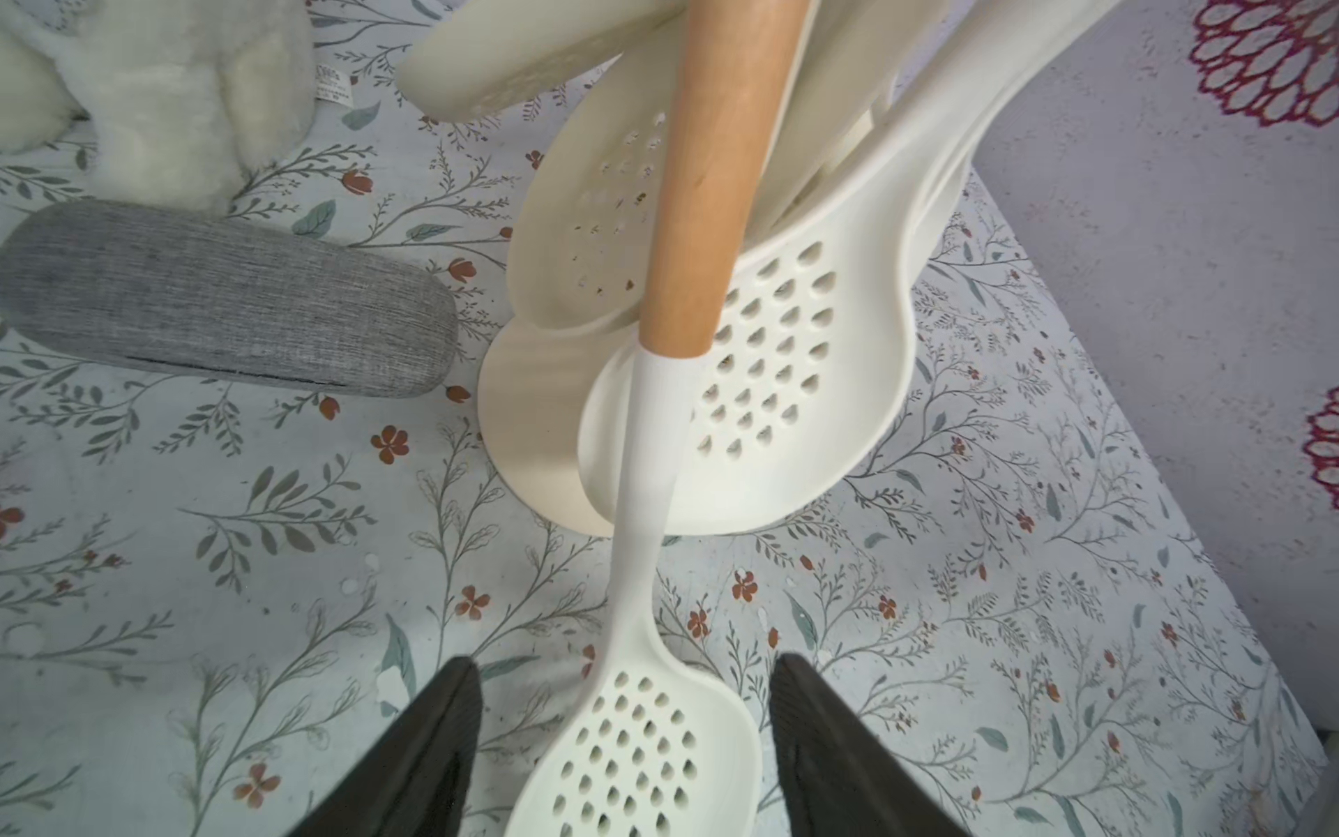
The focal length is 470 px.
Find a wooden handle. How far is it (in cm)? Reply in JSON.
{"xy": [741, 33], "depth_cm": 6.7}
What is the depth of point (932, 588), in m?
0.301
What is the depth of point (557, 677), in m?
0.206
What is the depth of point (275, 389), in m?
0.209
